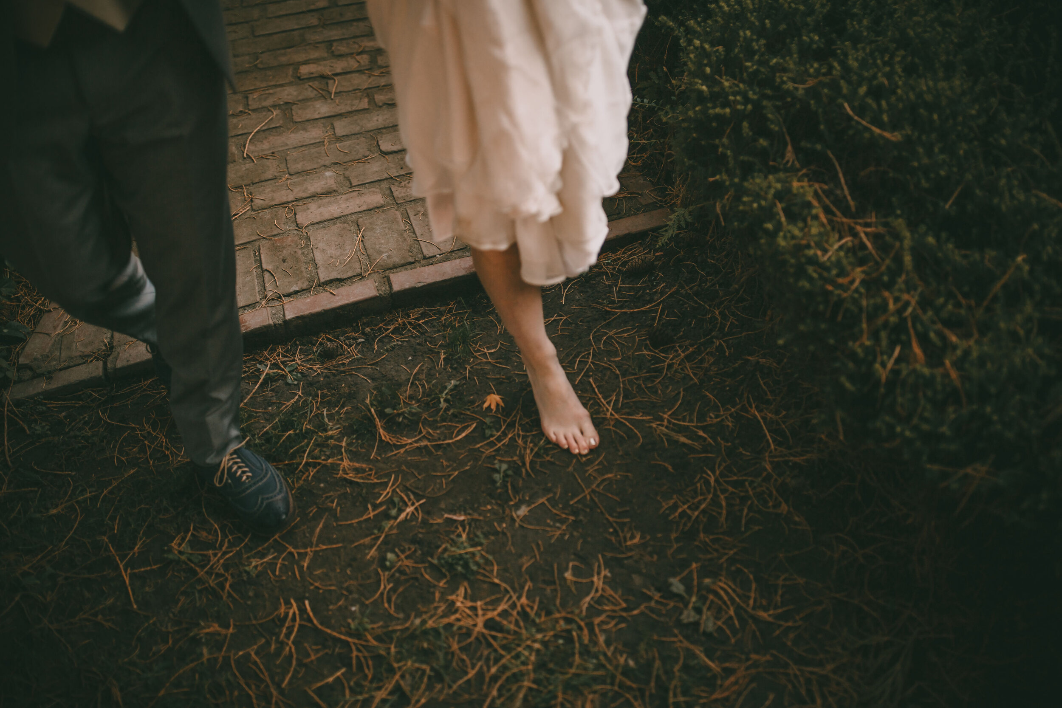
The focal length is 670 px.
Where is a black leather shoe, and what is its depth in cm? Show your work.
Position in the image: (252, 490)
Edges: (221, 463), (290, 522)
Apparent size = sqrt((290 - 221)**2 + (522 - 463)**2) = 91 px
Actual size ~ 17.0 cm
Depth = focal length * actual size / apparent size = 670 * 17.0 / 91 = 125.2 cm
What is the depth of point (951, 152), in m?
1.090
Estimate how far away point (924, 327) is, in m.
1.007
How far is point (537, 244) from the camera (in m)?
1.047
